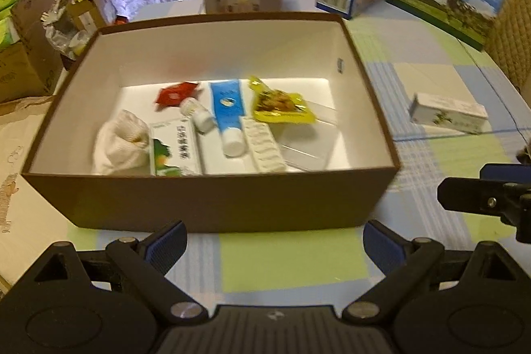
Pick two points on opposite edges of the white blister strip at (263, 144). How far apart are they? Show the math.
Actual size ≈ 3.2 cm
Edges: (248, 151), (275, 140)
Size in pixels = √((275 − 248)² + (151 − 140)²) = 29 px
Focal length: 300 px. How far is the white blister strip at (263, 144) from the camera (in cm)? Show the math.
Depth = focal length × actual size / size in pixels = 300 × 3.2 / 29 = 33.1 cm
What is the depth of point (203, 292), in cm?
26.6
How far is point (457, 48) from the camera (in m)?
0.55
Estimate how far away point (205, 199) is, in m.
0.24
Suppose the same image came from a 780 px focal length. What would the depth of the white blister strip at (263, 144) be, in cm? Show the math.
Depth = focal length × actual size / size in pixels = 780 × 3.2 / 29 = 86.1 cm
